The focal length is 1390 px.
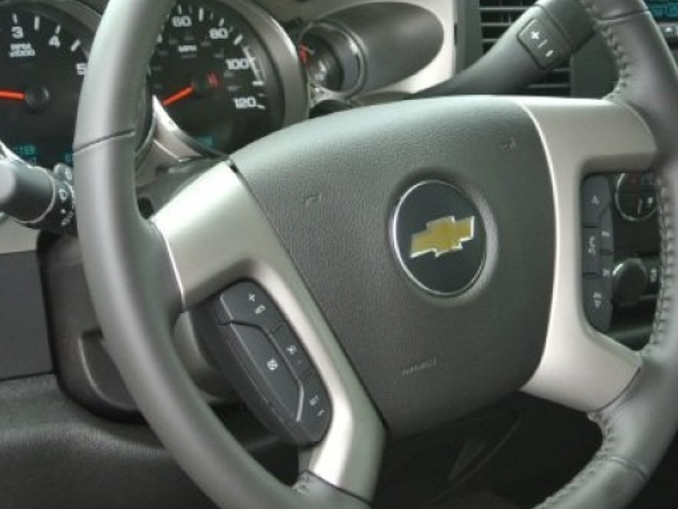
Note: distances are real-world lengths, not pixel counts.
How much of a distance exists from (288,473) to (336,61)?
46cm

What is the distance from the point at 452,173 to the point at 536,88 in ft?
1.57

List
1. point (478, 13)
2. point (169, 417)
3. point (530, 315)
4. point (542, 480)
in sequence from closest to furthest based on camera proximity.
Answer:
point (169, 417)
point (530, 315)
point (478, 13)
point (542, 480)

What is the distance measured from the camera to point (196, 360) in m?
1.24

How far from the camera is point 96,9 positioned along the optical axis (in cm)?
140

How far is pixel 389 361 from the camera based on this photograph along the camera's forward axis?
1151 mm

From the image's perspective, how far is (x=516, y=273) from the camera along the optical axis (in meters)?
1.23

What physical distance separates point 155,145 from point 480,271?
37 centimetres

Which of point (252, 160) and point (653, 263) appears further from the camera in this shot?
point (653, 263)

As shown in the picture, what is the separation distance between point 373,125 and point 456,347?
202 millimetres

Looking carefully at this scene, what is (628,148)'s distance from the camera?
129cm

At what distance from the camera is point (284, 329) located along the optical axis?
1.10 metres

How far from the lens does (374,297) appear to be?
114cm

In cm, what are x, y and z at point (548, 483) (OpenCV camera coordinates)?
(34, 37, 225)

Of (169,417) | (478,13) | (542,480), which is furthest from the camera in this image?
(542,480)

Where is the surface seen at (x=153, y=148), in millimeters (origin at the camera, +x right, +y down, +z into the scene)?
(-184, -105, 1390)

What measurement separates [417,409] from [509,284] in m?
0.14

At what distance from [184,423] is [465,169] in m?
0.36

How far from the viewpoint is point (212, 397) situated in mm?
1313

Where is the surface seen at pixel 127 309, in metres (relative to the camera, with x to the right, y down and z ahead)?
(-0.15, 0.04, 0.99)

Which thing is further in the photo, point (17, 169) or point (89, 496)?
point (89, 496)

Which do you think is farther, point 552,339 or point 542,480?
point 542,480

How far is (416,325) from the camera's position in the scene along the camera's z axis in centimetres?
116
